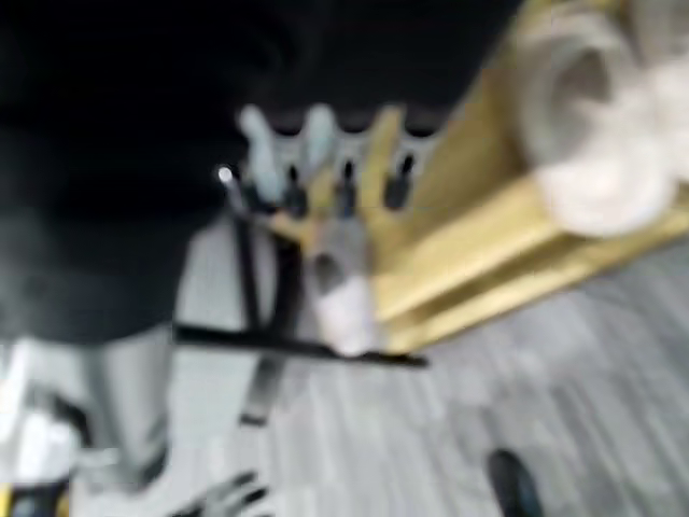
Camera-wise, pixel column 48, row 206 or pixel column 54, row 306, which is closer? pixel column 48, row 206
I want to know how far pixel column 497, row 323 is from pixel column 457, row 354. 107mm
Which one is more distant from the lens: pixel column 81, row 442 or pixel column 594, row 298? pixel column 594, row 298
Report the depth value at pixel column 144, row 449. 207mm
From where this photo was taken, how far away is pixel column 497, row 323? 673mm
